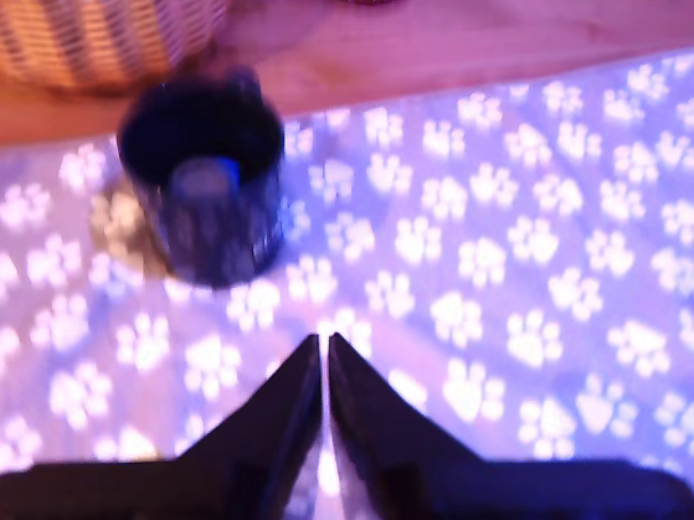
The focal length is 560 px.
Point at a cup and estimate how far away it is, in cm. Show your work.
Location: (199, 140)
Opposite edges: (175, 81), (256, 274)
Span in the image = √((256 − 175)² + (274 − 81)²) = 209 px
Real span ≈ 11.7 cm
Depth = focal length × real span / span in the image = 560 × 11.7 / 209 = 31.3 cm
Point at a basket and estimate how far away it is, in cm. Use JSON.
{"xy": [104, 10], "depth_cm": 34.4}
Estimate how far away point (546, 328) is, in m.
0.328
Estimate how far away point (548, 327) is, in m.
0.328
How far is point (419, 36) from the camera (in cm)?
46.7
